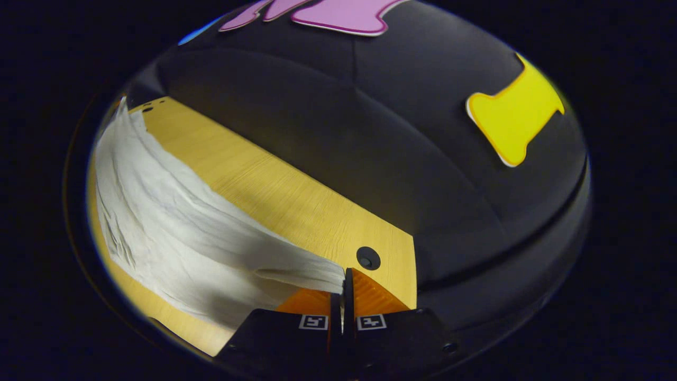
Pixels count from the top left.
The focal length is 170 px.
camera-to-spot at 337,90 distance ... 24.2 centimetres.
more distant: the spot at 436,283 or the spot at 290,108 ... The spot at 436,283.
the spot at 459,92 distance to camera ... 17.1 centimetres.
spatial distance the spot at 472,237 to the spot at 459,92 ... 43.9 centimetres.
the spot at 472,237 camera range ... 37.5 centimetres.
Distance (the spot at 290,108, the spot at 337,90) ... 11.1 centimetres.
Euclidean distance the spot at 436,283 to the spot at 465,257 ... 13.5 centimetres.
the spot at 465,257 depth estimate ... 38.2 centimetres.
